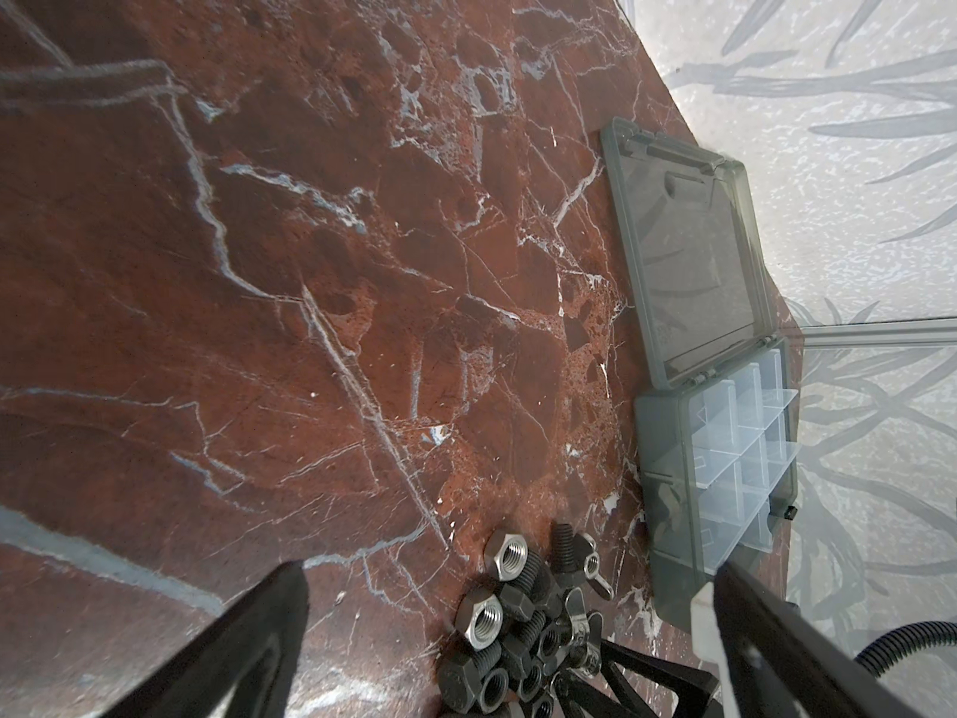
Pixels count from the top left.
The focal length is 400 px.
What lateral offset separates the organiser box @ column 697, row 297 from the gripper's fingertips? Give it in mm. -> Right: 197 millimetres.
Report the distance the organiser box @ column 697, row 297 lies ahead of the fingertips along the gripper's heading. Give it in mm. -> 345 millimetres.
